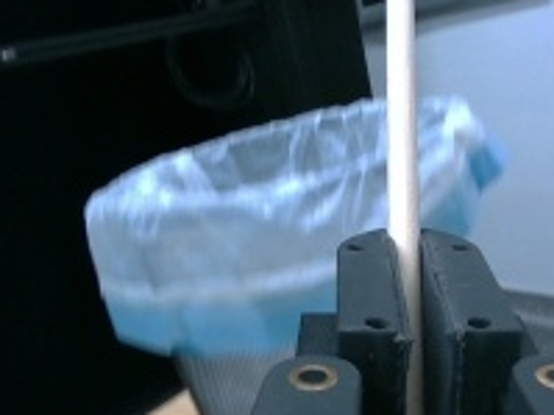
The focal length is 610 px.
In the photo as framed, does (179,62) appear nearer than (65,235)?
No

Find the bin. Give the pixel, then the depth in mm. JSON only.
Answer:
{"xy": [279, 243], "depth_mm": 274}

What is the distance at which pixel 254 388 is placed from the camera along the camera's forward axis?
35.1 cm

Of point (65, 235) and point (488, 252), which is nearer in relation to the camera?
point (65, 235)

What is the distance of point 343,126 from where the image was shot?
0.480 meters

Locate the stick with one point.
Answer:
(402,87)

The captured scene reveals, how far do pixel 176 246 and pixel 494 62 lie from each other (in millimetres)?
1473

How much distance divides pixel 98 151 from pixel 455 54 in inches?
38.03

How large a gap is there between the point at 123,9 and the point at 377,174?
135.9 cm

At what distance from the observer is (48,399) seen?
145.7cm

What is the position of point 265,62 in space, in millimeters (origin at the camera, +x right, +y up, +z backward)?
(-24, 390, -1678)

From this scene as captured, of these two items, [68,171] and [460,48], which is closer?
[68,171]

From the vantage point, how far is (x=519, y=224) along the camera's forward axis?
5.501 feet

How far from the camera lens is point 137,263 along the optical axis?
315 millimetres

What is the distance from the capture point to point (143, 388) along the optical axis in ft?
5.224

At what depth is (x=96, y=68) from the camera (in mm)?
1488

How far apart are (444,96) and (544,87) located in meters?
0.304

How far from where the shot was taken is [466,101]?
5.482 ft

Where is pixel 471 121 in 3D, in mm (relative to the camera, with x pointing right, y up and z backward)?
(111, 49, -335)
